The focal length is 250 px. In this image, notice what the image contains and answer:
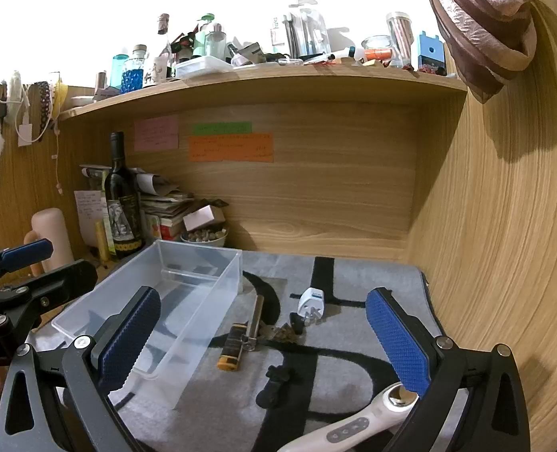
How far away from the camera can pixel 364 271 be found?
1.479 feet

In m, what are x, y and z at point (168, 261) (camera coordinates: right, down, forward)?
(-0.200, 0.065, 0.415)

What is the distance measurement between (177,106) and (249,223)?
31.8 cm

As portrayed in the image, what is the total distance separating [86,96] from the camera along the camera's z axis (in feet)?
1.244

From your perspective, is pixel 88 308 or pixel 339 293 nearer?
pixel 88 308

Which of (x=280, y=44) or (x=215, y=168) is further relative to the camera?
(x=215, y=168)

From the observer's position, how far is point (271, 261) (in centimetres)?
50.4

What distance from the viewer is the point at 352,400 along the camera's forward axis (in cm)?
20.7

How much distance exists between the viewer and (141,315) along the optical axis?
84mm

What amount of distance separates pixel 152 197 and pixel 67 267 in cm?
44.7

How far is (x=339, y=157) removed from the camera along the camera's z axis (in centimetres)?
50.0

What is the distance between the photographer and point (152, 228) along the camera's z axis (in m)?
0.506

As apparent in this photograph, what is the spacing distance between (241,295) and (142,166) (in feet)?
1.493

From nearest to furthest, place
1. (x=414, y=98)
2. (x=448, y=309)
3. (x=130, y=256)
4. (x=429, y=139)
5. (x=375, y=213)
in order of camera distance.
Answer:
(x=448, y=309) < (x=414, y=98) < (x=429, y=139) < (x=130, y=256) < (x=375, y=213)

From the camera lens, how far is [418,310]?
1.105ft

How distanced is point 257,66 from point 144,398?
424mm

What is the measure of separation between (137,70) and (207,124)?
0.217 m

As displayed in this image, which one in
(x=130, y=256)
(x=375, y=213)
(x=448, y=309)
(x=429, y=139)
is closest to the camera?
(x=448, y=309)

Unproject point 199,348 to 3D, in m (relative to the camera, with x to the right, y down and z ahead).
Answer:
(-0.091, 0.146, 0.254)

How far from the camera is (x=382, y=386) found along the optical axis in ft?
0.719

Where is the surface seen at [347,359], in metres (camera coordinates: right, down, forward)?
(0.088, 0.166, 0.267)

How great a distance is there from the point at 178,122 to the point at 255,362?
21.35 inches

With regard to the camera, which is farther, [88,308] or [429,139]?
[429,139]
